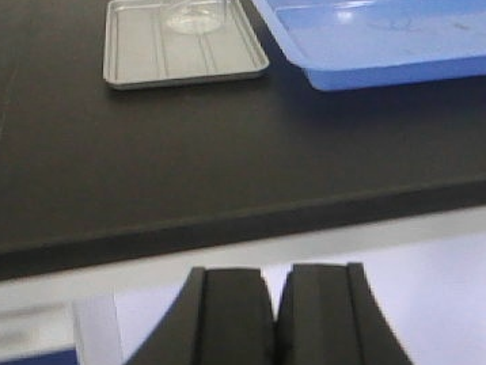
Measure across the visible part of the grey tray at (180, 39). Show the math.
Physical size ≈ 14.7 cm
Edge pixels: (105, 45), (254, 34)
Apparent size = sqrt((254 - 105)^2 + (45 - 34)^2) = 149 px
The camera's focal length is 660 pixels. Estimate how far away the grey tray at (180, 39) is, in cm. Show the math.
Depth = focal length * physical size / apparent size = 660 * 14.7 / 149 = 65.1 cm
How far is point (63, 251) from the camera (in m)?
0.40
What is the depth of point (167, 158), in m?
0.47
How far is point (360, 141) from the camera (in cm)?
49.3
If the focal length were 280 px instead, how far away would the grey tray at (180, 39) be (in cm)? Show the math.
Depth = focal length * physical size / apparent size = 280 * 14.7 / 149 = 27.6 cm
